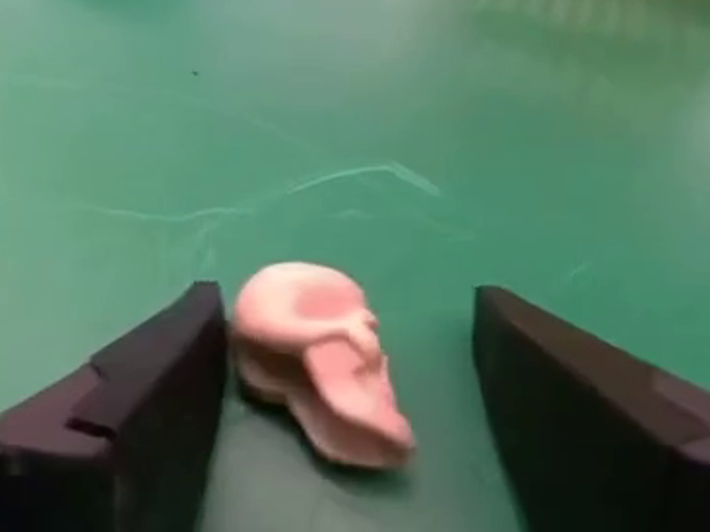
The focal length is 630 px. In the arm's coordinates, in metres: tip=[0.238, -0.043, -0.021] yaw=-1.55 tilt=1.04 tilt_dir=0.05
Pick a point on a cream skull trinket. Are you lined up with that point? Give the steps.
Cream skull trinket: pixel (319, 362)
Going straight down, the gripper lands at: (354, 313)
Error right in the image ~ -0.006 m
Error up in the image ~ -0.016 m
Image right, in the arm's axes = (cos(yaw), sin(yaw)) = (cos(-1.55), sin(-1.55)) = (0.021, -1.000)
Image up, in the arm's axes = (-sin(yaw), cos(yaw)) = (1.000, 0.021)
Move = error right * image right + error up * image up = -0.006 * (0.021, -1.000) + (-0.016) * (1.000, 0.021) = (-0.016, 0.006) m
Target = tip + move = (0.238, -0.043) + (-0.016, 0.006) = (0.222, -0.037) m
Length of the move = sqrt((-0.016)**2 + 0.006**2) = 0.017 m
Lined up (within 0.02 m)? 0.017 < 0.02, so yes
